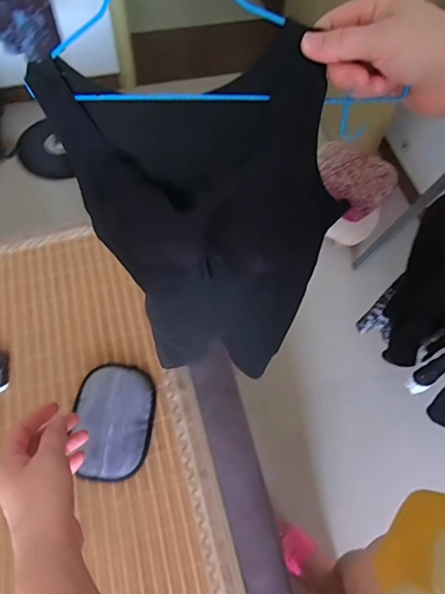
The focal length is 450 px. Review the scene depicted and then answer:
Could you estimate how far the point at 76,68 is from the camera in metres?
1.651

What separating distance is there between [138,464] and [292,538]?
1.770ft

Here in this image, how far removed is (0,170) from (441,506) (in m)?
1.743

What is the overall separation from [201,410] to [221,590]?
0.918 ft

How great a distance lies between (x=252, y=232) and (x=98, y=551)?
550 millimetres

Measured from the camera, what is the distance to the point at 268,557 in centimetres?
73.6

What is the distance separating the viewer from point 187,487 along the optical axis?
763mm

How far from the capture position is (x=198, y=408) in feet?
2.748

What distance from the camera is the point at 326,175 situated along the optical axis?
4.671 feet

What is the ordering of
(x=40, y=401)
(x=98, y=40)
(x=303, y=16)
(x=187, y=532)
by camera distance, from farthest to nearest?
(x=303, y=16) → (x=98, y=40) → (x=40, y=401) → (x=187, y=532)

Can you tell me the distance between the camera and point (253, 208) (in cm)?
47.8

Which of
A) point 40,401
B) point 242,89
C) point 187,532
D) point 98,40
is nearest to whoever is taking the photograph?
point 242,89

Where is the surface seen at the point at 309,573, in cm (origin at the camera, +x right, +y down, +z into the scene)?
(20.6, 65.0, 106.2)

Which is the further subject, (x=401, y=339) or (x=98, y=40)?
(x=98, y=40)

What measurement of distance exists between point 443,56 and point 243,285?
0.354m

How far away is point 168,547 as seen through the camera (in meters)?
0.717

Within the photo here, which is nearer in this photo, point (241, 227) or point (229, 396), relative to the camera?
point (241, 227)

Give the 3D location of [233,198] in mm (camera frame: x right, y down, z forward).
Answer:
(11, -104, 475)

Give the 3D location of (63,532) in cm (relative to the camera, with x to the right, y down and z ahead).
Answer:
(-11.5, 17.0, 32.5)

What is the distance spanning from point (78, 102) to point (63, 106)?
0.055 feet

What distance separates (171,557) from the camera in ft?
2.329

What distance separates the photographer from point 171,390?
843 mm

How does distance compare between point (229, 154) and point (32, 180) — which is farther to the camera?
point (32, 180)
